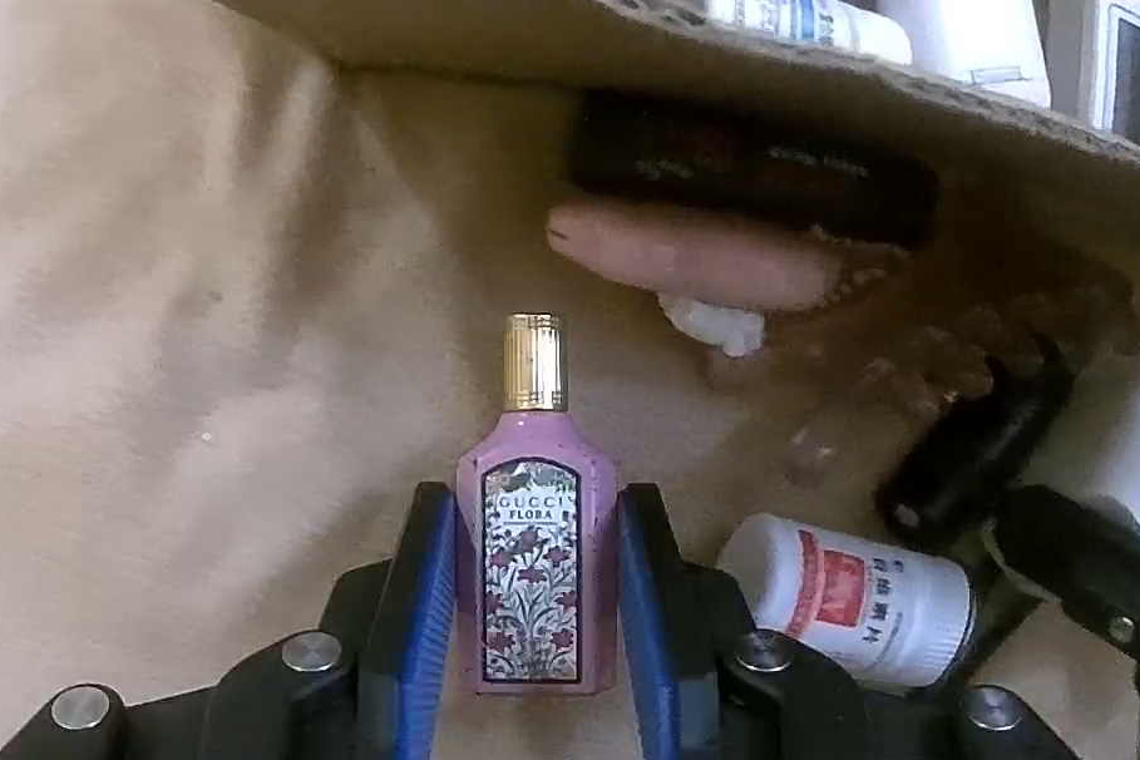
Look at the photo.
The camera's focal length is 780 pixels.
> After turning the picture upside down, would the small white bottle at (888,611) end up nearer the bottom edge than the white remote control?
no
> Seen from the camera, does reaching the white remote control from its right put the hand between the small white bottle at (888,611) and the white remote control?
no
> With left and right reversed by mistake, which of the small white bottle at (888,611) or the white remote control would be picked as 'the one on the right'?
the small white bottle
> In OpenGL-style texture coordinates with v = 0 at the bottom of the image, which has the greater v, the white remote control or the small white bottle at (888,611)?
the white remote control
